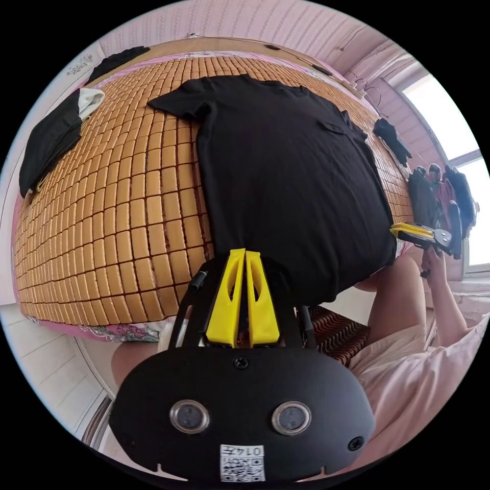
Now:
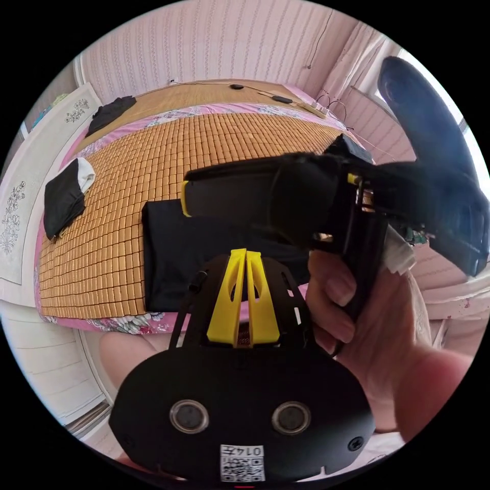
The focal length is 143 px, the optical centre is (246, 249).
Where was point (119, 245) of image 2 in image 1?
[146, 176]
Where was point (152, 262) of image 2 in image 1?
[235, 206]
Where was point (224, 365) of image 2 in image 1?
on the gripper
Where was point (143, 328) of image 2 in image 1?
hidden
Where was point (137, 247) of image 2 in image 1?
[192, 180]
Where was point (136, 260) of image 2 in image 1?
[190, 203]
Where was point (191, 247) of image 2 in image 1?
[296, 192]
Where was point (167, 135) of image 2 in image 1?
[212, 64]
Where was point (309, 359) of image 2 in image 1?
on the gripper
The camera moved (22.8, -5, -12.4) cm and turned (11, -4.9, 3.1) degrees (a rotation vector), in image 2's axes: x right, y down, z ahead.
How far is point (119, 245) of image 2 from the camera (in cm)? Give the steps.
Same point in image 1: (146, 176)
Lens distortion: too large to triangulate
Depth by eye ~ 30.9 cm
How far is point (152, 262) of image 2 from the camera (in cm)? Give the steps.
Same point in image 1: (235, 206)
Lens distortion: too large to triangulate
Depth by eye ~ 30.6 cm
